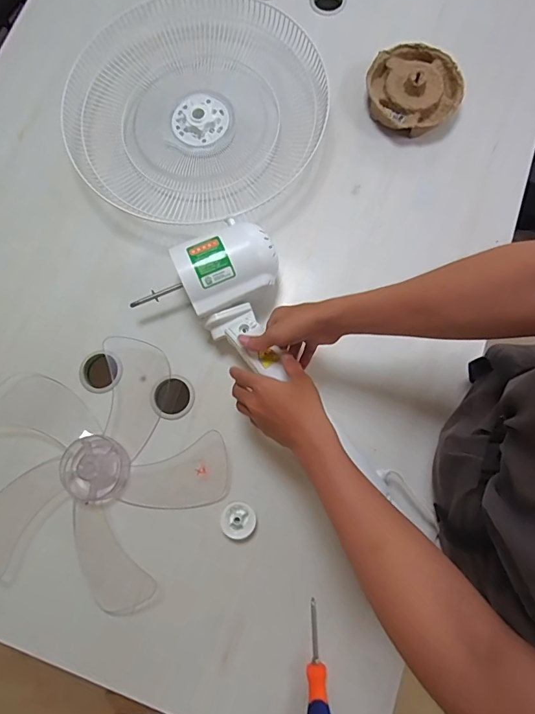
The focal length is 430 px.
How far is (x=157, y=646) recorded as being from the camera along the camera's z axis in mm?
605

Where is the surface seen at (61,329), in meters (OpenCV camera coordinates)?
(-0.331, -0.045, 0.693)

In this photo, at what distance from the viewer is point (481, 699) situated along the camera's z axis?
0.948ft

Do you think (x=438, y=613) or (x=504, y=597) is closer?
(x=438, y=613)

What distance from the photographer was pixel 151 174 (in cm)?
71.9

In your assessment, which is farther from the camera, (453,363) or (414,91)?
(414,91)

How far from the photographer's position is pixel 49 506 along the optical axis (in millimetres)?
649

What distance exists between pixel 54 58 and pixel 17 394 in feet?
2.175

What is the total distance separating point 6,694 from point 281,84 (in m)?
1.842

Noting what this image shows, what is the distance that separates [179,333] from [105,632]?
43.2cm

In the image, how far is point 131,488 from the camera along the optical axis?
0.645 meters

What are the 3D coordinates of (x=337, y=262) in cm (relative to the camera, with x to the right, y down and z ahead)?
(11.9, -15.9, 71.7)

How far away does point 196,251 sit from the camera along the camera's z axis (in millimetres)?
601

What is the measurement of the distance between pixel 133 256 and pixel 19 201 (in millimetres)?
240

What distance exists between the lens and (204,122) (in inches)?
28.62

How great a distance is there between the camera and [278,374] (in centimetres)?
58.7

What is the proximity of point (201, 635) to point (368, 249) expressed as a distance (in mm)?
637

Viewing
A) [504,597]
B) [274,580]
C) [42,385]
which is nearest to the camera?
[504,597]

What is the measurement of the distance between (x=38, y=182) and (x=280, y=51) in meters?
0.489

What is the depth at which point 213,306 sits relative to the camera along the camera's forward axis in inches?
24.04

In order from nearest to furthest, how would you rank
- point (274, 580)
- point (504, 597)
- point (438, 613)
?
point (438, 613), point (504, 597), point (274, 580)

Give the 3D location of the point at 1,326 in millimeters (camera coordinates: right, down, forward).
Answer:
(-431, -51, 702)
